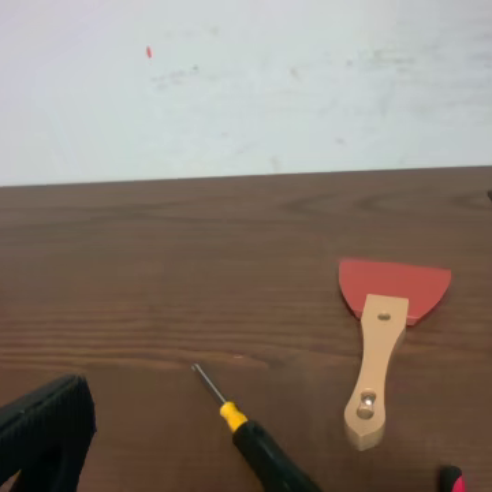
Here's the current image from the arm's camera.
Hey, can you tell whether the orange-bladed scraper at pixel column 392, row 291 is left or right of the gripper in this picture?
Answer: Right.
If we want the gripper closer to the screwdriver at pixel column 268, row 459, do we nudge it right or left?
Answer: Left.
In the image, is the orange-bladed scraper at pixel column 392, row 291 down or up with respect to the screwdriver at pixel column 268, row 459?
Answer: Up.
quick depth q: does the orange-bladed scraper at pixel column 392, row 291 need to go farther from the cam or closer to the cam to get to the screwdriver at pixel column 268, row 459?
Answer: Closer.
